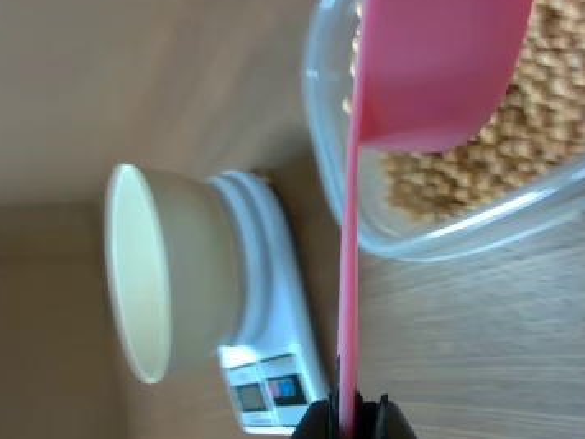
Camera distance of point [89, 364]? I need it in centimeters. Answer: Approx. 112.2 centimeters
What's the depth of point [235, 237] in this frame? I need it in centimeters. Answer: Approx. 39.5 centimeters
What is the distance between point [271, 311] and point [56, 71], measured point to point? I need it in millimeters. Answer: Approx. 509 millimeters
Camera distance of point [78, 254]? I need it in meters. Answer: Approx. 1.171 meters
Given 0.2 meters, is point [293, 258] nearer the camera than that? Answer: No
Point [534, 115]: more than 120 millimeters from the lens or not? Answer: Yes
